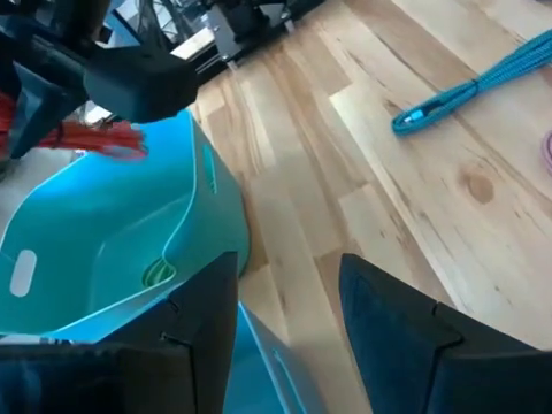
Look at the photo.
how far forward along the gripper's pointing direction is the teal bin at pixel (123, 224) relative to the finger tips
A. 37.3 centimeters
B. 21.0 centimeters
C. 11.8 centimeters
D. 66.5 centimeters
A.
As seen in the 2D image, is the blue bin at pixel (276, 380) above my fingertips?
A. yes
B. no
B.
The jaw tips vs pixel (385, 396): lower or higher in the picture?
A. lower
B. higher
B.
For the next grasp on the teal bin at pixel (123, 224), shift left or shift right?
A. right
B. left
B.
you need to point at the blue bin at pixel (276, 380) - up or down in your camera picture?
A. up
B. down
B.
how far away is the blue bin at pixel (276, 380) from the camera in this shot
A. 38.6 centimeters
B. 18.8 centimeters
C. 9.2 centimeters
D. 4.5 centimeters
B.
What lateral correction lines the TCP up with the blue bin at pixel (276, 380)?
0.3 centimeters to the left
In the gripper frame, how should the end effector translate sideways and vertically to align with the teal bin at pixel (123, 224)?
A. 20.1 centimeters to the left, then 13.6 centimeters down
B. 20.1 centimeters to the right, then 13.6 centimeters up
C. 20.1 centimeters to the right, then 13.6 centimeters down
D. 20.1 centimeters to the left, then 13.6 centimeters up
A.
